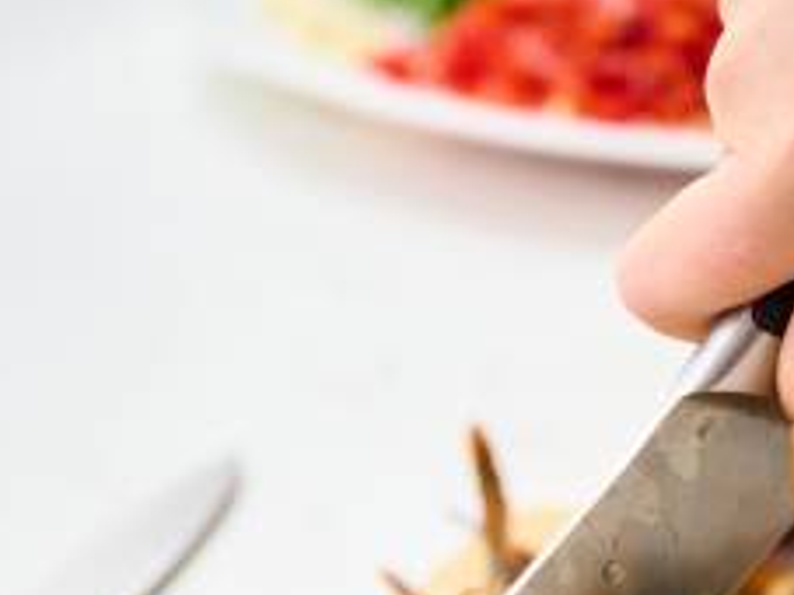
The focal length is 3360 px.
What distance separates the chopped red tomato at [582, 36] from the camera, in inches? Around 35.4 in
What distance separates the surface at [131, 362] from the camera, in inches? Around 32.3 in
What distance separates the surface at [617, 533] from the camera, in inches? Around 24.7 in
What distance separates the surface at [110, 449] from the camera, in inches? Around 31.1 in
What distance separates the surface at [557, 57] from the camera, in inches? Around 35.3 in
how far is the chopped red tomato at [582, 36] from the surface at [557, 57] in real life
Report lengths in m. Around 0.009 m
